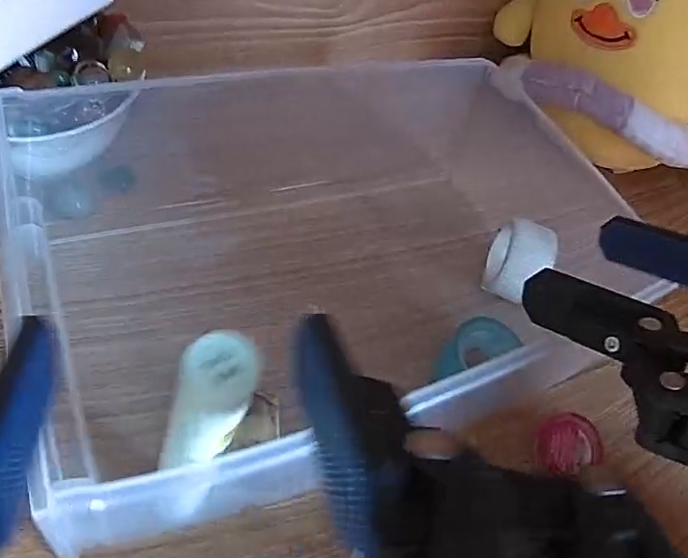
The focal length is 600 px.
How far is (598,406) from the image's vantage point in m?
0.275

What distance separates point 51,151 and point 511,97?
22.9cm

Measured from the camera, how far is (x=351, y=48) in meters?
0.387

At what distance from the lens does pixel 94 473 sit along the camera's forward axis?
0.613 ft

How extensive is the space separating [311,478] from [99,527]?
0.077 metres

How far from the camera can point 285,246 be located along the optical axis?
283mm

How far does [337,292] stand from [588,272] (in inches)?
4.84

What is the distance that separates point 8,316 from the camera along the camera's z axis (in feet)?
0.449

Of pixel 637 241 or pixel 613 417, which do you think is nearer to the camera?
pixel 637 241

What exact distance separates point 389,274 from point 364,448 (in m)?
0.207

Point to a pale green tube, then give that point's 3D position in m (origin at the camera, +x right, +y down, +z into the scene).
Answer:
[212, 403], at (-0.025, 0.025, 0.115)

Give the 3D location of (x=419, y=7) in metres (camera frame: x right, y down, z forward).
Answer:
(0.061, -0.185, 0.385)

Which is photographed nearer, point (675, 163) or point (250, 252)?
point (250, 252)

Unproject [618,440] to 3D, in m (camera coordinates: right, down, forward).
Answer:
(0.140, 0.082, 0.266)

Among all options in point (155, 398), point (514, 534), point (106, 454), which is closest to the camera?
point (514, 534)

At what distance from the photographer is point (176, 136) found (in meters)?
0.249

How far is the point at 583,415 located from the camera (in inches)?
10.01

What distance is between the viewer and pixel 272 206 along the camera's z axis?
0.298 metres
